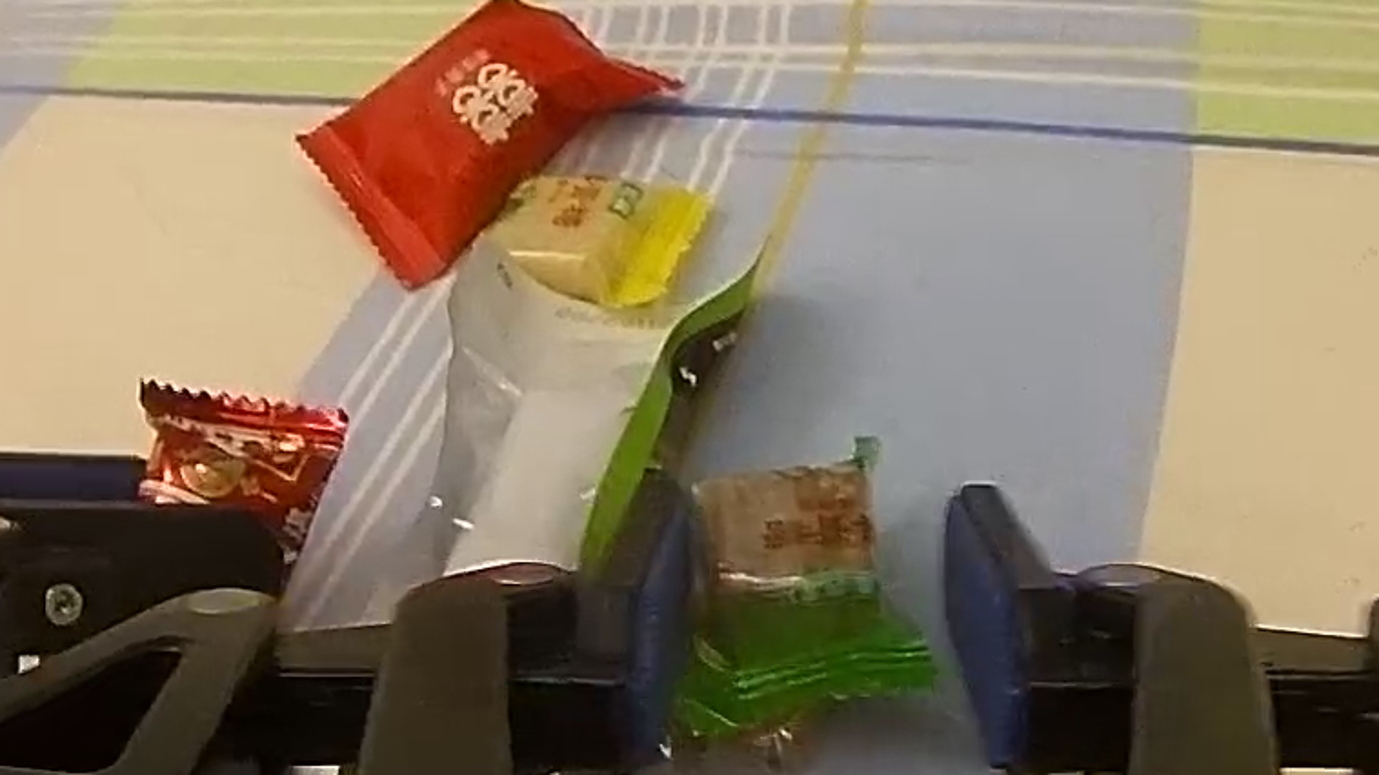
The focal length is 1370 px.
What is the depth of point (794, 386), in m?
0.213
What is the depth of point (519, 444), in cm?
18.4
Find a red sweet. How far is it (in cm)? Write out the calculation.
Pixel: (426, 159)
Opposite edges: (357, 215), (593, 43)
Span in the image = √((593 − 357)² + (215 − 43)²) = 292 px
True span ≈ 5.7 cm
Distance from the camera = focal length × true span ÷ span in the image = 1370 × 5.7 ÷ 292 = 26.7 cm
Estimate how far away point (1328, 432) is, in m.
0.187
